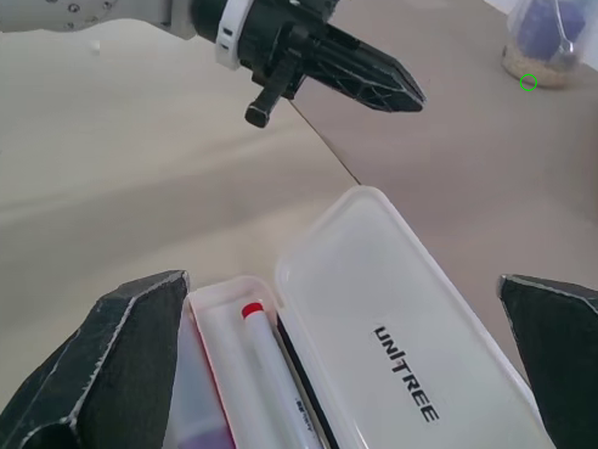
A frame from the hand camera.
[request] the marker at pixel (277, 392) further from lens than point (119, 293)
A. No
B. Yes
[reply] B
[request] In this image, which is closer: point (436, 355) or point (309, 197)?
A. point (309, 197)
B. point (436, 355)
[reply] B
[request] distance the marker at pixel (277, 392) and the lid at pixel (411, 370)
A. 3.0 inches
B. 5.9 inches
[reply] A
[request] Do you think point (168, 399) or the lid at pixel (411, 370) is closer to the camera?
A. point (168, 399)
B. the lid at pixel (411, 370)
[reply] A
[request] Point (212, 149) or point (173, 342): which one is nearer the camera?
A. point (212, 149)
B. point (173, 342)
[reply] B
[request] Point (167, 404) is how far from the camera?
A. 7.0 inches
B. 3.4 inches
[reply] B
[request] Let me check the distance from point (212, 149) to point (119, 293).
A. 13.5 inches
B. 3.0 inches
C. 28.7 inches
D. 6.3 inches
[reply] A
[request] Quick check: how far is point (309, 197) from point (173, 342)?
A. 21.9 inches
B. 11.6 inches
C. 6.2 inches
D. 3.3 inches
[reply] B
